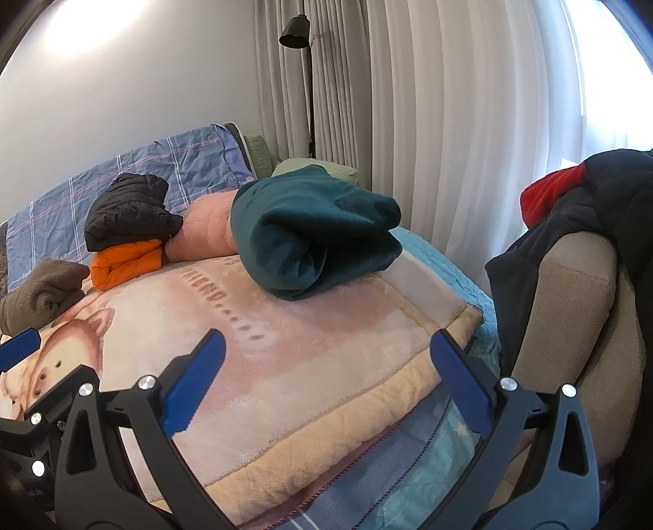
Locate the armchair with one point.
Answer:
(571,318)

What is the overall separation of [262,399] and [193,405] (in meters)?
0.155

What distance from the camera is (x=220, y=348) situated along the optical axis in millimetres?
100

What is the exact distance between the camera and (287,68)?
103.7 centimetres

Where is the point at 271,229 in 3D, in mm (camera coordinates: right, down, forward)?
(-63, -37, 282)

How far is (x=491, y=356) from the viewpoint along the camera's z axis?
0.323 metres

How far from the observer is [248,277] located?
14.78 inches

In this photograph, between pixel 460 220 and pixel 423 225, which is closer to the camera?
pixel 460 220

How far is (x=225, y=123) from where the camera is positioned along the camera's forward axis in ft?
4.143

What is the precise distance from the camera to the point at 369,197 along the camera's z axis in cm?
31.0

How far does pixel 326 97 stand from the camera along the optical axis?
972 mm

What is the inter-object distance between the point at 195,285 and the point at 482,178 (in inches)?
29.06

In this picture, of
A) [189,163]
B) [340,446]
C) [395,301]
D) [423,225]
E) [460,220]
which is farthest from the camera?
[189,163]

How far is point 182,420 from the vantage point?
0.202ft

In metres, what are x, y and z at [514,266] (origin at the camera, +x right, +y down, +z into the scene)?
(0.264, 0.007, 0.276)

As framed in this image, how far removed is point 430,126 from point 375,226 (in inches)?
22.14

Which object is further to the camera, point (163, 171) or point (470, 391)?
point (163, 171)

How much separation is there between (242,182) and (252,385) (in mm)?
1115
